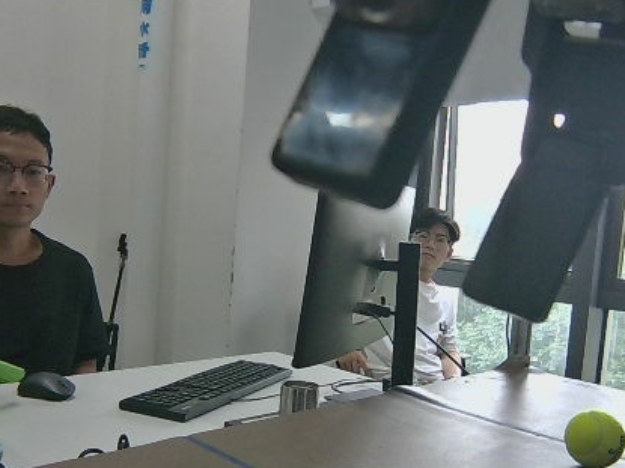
- Estimate the distance between the camera and point (402, 234).
- Its depth is about 4.8 feet.
- Point (146, 44) is how far from the camera?
- 8.7 feet, roughly.
- Say how far point (362, 234) is from point (146, 44).
- 5.7 feet or so.
- Next, the distance between point (402, 234) and point (116, 453).
- That's roughly 2.8 feet.
- How much is the distance from point (124, 23) to point (258, 429)?
- Looks like 8.0 feet.
- Which of point (124, 23) and point (362, 234) is the camera farther from?
- Point (124, 23) is farther.
- Where along the depth axis is point (39, 12), counting from the camera?
- The camera is 8.8 feet from point (39, 12).
